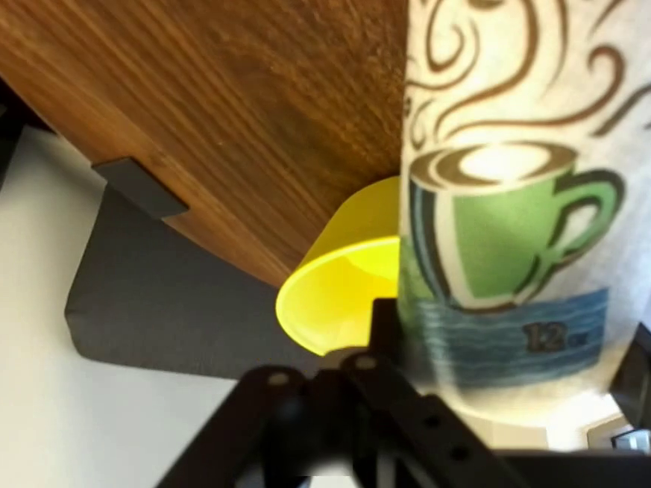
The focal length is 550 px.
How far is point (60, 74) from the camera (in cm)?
24.9
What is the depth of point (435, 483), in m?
0.081
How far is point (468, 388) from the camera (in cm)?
13.7
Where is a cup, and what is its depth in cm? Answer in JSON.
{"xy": [505, 228], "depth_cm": 11.2}
